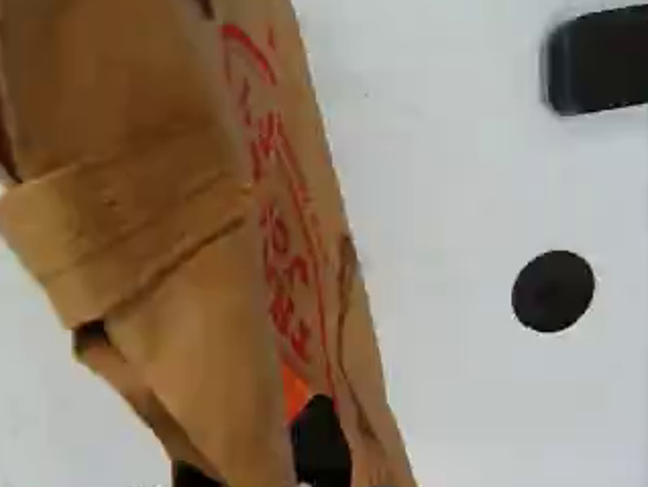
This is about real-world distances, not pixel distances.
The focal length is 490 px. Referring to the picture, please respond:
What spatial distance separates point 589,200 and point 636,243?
6.2 centimetres

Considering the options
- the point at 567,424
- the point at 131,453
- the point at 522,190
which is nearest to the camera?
the point at 131,453

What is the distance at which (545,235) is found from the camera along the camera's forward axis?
43.0 cm

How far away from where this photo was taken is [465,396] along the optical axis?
0.44 metres

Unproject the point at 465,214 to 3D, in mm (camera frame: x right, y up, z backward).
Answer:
(111, 21, -411)

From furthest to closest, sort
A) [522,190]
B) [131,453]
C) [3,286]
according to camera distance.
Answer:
[522,190] → [131,453] → [3,286]

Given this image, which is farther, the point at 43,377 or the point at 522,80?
the point at 522,80

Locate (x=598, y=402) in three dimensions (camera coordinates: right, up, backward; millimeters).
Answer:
(253, -150, -470)

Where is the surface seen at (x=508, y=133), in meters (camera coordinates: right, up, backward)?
(0.139, 0.083, -0.407)

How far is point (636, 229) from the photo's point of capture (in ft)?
1.47

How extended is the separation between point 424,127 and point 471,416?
0.836ft

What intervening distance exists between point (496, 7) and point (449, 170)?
117 millimetres

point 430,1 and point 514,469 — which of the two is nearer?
point 430,1

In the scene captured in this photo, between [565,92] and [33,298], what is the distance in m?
0.42

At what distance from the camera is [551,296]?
442mm

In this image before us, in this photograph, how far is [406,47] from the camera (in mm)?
378

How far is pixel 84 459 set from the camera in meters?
0.37

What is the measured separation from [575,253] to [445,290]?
0.385ft

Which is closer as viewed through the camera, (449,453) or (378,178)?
(378,178)

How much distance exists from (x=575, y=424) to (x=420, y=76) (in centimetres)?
34.6

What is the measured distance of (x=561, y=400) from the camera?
0.46 metres

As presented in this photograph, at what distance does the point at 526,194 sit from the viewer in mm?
420

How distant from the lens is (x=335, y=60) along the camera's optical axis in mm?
367
